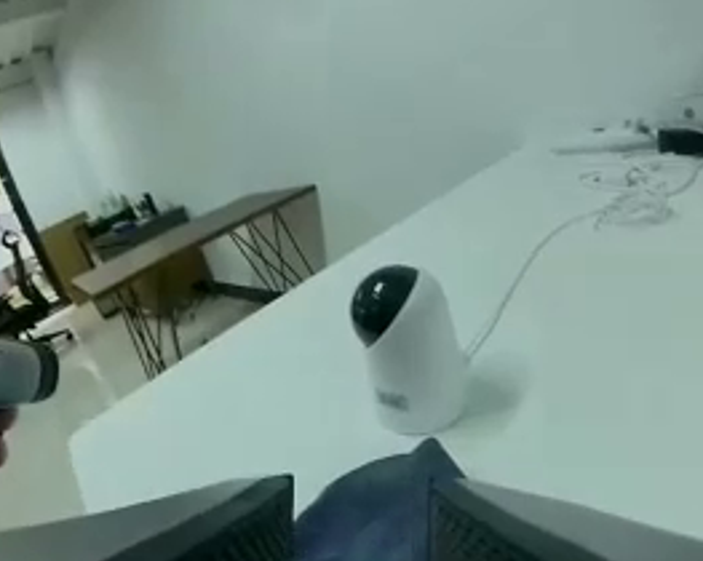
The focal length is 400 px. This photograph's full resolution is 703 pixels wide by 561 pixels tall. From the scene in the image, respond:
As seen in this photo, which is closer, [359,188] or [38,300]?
[359,188]

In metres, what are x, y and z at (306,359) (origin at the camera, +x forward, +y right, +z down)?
(0.409, -0.047, 0.081)

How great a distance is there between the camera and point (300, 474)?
26.9 cm

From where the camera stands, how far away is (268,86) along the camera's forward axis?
61.90 inches

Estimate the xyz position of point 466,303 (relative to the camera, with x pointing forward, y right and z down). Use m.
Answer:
(0.408, 0.119, 0.023)

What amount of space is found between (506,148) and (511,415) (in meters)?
1.005

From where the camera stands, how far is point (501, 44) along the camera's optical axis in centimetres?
94.5

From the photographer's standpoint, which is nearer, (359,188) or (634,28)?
(634,28)

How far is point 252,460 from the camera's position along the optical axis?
295mm

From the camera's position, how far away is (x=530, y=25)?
0.872m

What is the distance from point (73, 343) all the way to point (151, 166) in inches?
66.97

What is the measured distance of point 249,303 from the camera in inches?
102.21

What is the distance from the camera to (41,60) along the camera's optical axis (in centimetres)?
328.8

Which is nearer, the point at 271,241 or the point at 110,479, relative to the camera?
the point at 110,479

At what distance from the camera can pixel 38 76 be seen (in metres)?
3.400

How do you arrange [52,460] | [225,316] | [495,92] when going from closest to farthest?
[495,92]
[52,460]
[225,316]

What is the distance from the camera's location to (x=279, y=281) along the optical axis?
220.2 centimetres

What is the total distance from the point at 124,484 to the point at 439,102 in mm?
1197

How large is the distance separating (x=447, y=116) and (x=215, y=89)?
1217 millimetres

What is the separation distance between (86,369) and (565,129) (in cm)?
304.6

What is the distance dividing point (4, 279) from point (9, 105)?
182.4cm

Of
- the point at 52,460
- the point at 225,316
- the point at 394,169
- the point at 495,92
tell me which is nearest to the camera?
the point at 495,92

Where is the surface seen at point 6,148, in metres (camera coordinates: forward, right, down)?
(3.446, -3.634, -1.394)
